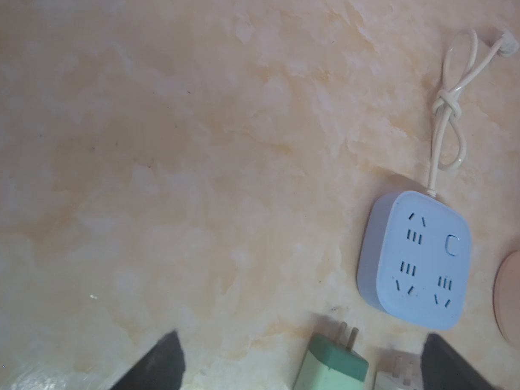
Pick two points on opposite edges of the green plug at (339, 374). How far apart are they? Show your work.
True size ≈ 4.6 cm
Opposite edges: (303, 361), (363, 383)
Apparent size = √((363 − 303)² + (383 − 361)²) = 64 px
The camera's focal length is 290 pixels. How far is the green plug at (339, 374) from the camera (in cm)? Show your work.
Depth = focal length × true size ÷ apparent size = 290 × 4.6 ÷ 64 = 20.8 cm
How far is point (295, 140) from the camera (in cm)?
23.6
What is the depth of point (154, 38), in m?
0.202
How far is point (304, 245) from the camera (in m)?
0.231
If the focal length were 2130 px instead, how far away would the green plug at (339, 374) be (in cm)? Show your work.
Depth = focal length × true size ÷ apparent size = 2130 × 4.6 ÷ 64 = 153.1 cm
